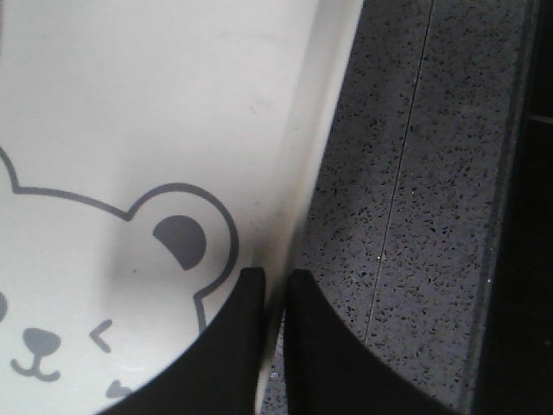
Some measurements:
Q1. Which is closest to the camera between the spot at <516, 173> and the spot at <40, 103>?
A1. the spot at <40, 103>

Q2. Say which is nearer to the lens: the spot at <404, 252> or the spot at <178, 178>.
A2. the spot at <178, 178>

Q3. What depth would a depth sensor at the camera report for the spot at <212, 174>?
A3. approximately 0.133 meters

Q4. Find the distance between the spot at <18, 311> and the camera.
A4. approximately 0.135 meters

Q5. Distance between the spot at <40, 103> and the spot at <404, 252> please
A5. approximately 0.192 meters

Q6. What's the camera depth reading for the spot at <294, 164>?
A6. approximately 0.134 meters

